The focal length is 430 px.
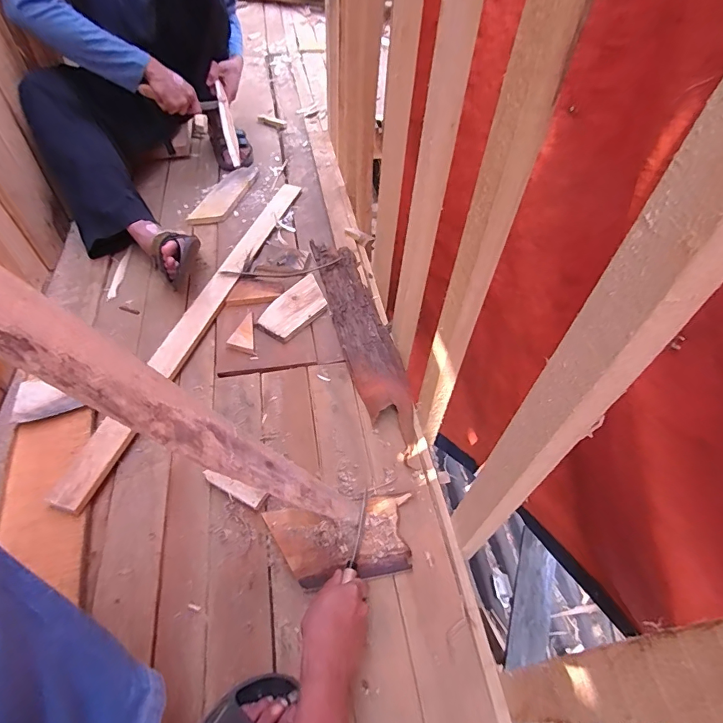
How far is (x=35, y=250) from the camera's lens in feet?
3.042

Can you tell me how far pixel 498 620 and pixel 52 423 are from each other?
1.066 m

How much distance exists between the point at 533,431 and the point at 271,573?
0.439 metres

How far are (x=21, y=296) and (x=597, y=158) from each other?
0.798m

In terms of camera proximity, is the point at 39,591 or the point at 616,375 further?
the point at 39,591

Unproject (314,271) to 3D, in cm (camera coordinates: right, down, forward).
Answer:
(-10.8, -20.5, 99.2)

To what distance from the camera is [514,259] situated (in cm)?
89.3

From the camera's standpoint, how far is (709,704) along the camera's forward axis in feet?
0.824

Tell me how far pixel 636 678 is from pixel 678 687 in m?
0.044

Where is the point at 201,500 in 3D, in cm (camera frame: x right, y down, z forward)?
(-25.2, 21.9, 68.3)

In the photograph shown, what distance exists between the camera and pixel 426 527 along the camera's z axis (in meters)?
0.669

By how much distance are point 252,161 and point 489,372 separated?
3.066 feet

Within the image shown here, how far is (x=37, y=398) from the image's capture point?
728 mm

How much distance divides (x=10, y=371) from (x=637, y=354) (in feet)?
3.121

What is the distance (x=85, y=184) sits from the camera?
98.2 centimetres

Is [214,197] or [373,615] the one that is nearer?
[373,615]

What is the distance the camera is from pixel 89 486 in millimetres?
656

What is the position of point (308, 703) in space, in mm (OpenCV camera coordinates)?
(-50, 321, 407)

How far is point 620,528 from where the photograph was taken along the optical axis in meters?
0.958

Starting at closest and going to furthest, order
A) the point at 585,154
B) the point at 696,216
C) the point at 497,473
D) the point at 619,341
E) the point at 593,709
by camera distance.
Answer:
the point at 696,216, the point at 619,341, the point at 593,709, the point at 497,473, the point at 585,154

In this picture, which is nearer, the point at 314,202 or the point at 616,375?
the point at 616,375

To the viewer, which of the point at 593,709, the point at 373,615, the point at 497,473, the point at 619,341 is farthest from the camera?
the point at 373,615

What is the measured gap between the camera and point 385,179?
90.9cm
